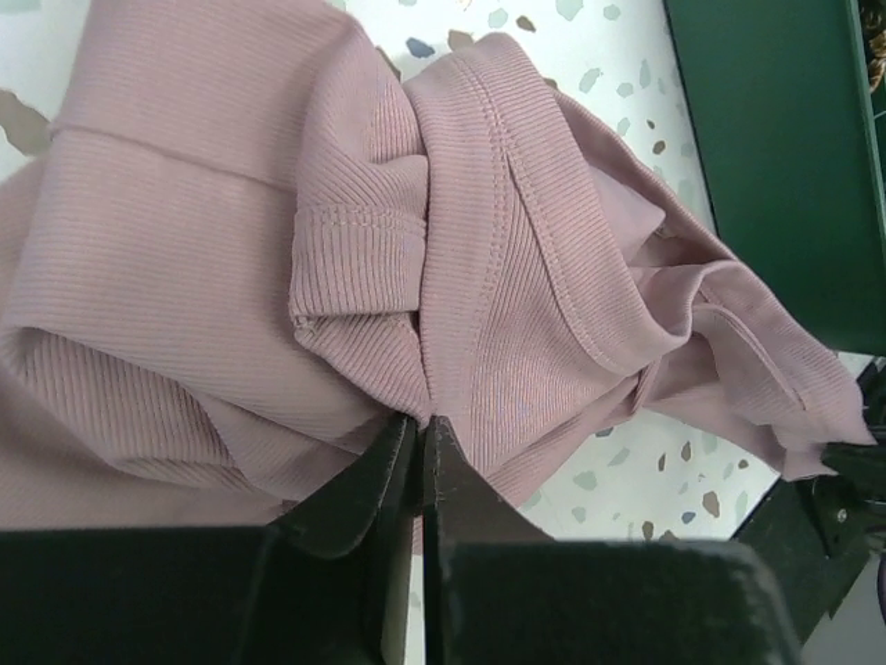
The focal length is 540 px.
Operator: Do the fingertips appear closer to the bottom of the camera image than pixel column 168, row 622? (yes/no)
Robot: no
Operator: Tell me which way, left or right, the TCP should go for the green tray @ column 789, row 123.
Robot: right
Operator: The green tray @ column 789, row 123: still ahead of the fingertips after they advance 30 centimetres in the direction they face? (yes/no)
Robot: no
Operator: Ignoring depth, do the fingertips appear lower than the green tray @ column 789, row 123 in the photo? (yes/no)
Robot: yes
